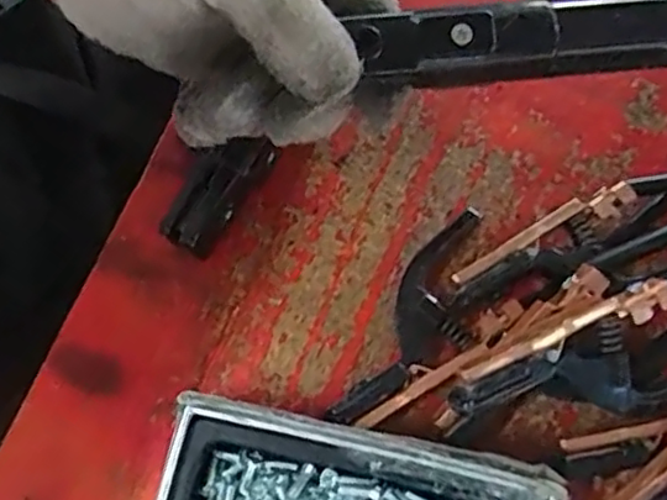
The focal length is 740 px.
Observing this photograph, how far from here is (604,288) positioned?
315 mm

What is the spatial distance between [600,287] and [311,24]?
16.6 cm

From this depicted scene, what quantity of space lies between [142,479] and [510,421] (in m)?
0.17

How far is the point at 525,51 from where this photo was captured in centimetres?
27.4

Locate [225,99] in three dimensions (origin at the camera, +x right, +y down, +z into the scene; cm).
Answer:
(-3.9, -5.5, 26.8)

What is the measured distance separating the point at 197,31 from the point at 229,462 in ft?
0.57

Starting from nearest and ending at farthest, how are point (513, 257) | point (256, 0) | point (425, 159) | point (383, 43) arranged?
point (256, 0) < point (383, 43) < point (513, 257) < point (425, 159)

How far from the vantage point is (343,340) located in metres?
0.34

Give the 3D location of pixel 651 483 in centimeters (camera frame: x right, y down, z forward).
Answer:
(12.7, 9.3, 29.9)

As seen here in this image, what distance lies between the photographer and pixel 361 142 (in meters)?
0.37

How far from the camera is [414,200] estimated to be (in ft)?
1.20

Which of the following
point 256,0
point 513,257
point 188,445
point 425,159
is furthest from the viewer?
point 425,159

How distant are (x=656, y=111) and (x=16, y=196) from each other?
0.36 m

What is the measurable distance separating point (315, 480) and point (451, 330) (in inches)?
3.49

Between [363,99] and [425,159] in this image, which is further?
[425,159]

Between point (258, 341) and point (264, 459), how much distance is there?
60 millimetres

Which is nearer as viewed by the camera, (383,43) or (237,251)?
(383,43)

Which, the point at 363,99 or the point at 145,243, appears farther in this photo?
the point at 145,243

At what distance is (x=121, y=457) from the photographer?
326mm

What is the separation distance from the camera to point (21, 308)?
40.2cm

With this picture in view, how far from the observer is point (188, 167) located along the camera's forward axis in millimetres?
370

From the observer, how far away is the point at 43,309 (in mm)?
407

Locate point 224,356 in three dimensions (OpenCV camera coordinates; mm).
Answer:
(-50, 49, 343)
